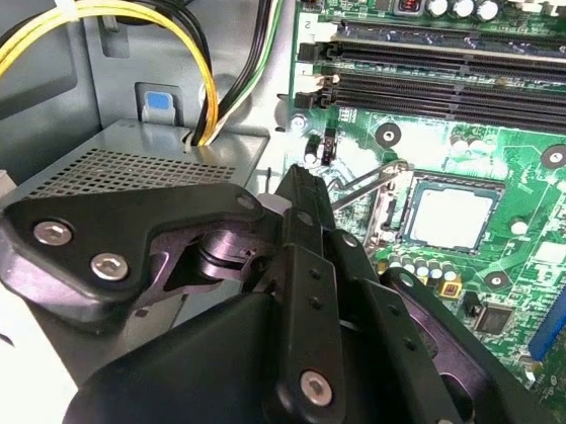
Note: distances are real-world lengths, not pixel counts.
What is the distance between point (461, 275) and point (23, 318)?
8.58 inches

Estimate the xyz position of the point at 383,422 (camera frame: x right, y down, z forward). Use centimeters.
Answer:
(1.8, 3.7, 7.1)

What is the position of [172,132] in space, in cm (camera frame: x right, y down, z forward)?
(-5.9, -4.2, 21.1)

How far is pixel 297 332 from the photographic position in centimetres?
7.2

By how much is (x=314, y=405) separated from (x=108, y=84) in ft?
0.679

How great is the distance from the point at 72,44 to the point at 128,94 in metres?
0.034

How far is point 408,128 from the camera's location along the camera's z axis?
0.190m

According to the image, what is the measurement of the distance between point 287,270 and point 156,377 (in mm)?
40

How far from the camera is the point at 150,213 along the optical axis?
0.288 feet

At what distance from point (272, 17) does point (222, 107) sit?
4.5 centimetres

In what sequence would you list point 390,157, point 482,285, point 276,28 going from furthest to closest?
point 482,285 > point 390,157 > point 276,28

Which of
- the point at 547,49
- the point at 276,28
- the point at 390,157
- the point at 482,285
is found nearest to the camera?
the point at 547,49

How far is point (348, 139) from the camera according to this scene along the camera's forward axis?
0.198 metres

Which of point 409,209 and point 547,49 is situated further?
point 409,209

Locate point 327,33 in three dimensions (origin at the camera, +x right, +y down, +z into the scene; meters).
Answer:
(0.017, -0.069, 0.156)

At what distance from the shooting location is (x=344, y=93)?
18.0 cm

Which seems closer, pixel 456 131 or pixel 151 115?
pixel 456 131

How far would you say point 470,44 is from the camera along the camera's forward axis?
147mm

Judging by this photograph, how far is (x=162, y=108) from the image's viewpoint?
21.5 cm

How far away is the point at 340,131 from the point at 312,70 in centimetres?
3.7

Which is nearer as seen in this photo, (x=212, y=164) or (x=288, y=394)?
(x=288, y=394)

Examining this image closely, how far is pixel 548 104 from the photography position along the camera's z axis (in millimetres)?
171

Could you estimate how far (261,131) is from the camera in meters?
0.213
